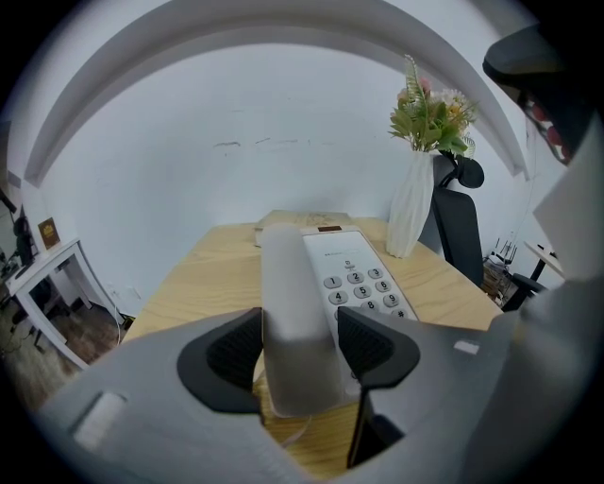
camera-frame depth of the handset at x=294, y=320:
9.7 centimetres
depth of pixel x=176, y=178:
36.3 centimetres
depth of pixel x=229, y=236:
37.8 centimetres
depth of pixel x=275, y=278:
11.7 centimetres
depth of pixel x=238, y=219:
46.0 centimetres
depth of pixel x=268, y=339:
8.8 centimetres
